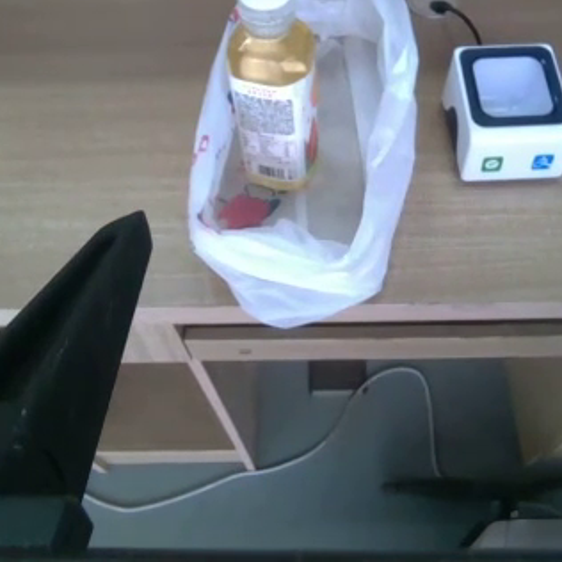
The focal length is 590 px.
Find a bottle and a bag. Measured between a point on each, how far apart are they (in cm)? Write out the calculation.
Bottle: at (271, 40), depth ≈ 38.7 cm
Bag: at (297, 262), depth ≈ 37.1 cm
Difference in the image plane ≈ 14.8 cm
Depth difference = 38.7 - 37.1 = 1.6 cm
Total distance = sqrt(difference in the image plane^2 + depth difference^2) = sqrt(14.8^2 + 1.6^2) = 14.9 cm
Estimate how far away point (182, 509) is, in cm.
100.0
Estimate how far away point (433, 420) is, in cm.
107.4
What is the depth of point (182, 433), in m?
0.965
